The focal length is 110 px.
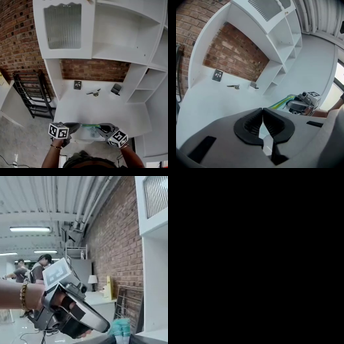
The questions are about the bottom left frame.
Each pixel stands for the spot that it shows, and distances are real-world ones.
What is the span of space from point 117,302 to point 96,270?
1459 millimetres

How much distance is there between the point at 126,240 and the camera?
1234mm

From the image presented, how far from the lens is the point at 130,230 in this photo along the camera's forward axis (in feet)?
3.79

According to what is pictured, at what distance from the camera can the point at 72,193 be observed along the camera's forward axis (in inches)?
99.18

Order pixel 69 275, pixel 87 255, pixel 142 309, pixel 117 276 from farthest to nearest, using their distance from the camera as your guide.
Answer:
1. pixel 87 255
2. pixel 117 276
3. pixel 142 309
4. pixel 69 275

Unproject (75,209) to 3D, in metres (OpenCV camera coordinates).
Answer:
(-0.292, -1.408, 3.183)

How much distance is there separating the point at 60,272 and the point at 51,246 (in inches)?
180.90

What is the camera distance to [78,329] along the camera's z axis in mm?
217

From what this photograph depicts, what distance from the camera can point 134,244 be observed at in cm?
107.5

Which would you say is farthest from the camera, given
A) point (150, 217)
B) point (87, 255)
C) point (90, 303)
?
point (87, 255)

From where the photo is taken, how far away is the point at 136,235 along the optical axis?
1037 mm

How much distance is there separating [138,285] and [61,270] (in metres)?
0.93

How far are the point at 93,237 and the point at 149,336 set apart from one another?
2.73 metres

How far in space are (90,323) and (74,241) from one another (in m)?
4.08

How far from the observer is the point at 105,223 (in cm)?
206.7

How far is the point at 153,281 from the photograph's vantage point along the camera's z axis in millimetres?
462

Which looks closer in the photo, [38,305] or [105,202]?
[38,305]

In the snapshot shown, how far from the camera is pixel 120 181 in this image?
1.51m

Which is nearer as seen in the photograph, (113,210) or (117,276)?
(117,276)

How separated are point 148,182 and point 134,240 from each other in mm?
699

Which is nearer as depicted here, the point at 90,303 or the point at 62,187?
the point at 90,303

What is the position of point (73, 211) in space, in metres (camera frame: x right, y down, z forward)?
(-0.357, -1.381, 3.280)

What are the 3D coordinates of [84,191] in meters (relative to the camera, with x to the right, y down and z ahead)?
(-0.051, -1.254, 1.988)
